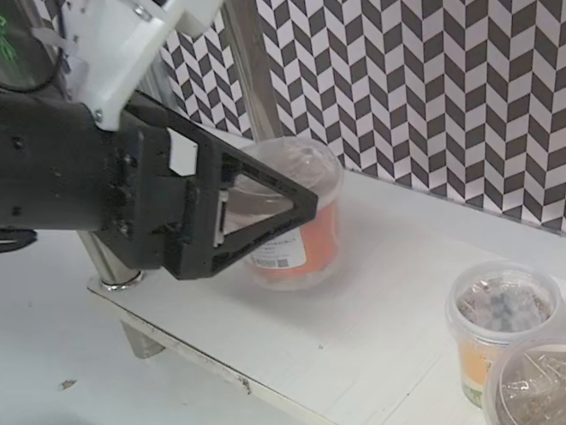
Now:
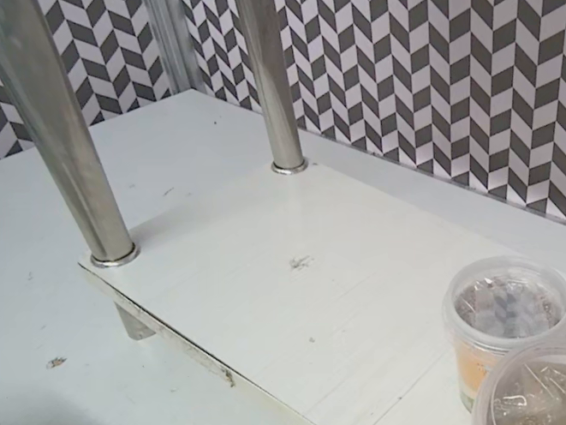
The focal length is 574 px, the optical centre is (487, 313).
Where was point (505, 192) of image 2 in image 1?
[482, 201]
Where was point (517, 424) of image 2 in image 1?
[523, 405]
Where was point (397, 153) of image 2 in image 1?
[376, 169]
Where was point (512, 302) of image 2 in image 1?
[507, 301]
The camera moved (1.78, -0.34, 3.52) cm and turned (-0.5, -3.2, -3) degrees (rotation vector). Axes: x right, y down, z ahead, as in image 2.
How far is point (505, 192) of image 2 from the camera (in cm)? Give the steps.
Match in image 1: (482, 201)
Lens distortion: small, but non-square pixels can throw off triangulation
Estimated depth ≈ 61.5 cm
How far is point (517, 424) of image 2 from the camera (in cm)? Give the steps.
Match in image 1: (523, 405)
Lens distortion: small, but non-square pixels can throw off triangulation
Estimated depth ≈ 24.5 cm
